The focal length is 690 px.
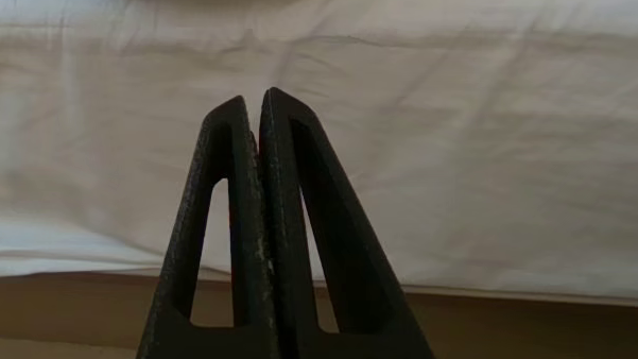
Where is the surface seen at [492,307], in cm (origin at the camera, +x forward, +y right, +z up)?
(71.3, 16.0, -12.2)

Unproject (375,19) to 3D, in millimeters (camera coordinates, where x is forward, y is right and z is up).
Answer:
(414, 31, 93)

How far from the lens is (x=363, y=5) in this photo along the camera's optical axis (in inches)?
16.25

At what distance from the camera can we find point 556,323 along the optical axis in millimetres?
726

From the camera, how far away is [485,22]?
1.365 ft

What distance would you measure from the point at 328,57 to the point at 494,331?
434 mm

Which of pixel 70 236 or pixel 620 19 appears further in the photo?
pixel 70 236

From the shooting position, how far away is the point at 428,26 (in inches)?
16.37

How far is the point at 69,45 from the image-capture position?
416mm

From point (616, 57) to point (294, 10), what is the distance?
0.18m

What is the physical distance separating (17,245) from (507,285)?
1.239 feet

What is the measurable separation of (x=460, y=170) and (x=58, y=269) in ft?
1.03

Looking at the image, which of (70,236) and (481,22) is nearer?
(481,22)

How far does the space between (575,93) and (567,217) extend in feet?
0.32

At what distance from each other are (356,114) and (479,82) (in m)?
0.07

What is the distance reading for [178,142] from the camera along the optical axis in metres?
0.47

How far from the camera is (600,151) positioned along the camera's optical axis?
0.46m

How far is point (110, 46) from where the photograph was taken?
0.42m

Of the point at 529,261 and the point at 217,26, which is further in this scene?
the point at 529,261

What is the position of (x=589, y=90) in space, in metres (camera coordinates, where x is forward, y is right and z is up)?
(0.436, 0.153, 0.052)

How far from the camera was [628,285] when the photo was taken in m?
0.54
